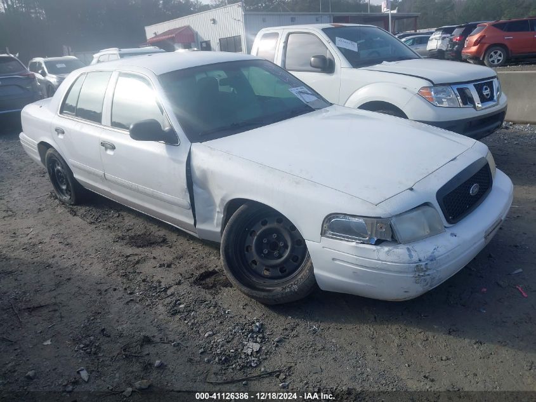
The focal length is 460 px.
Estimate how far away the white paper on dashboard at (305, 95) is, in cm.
441.8
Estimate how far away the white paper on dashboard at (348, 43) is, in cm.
614.8
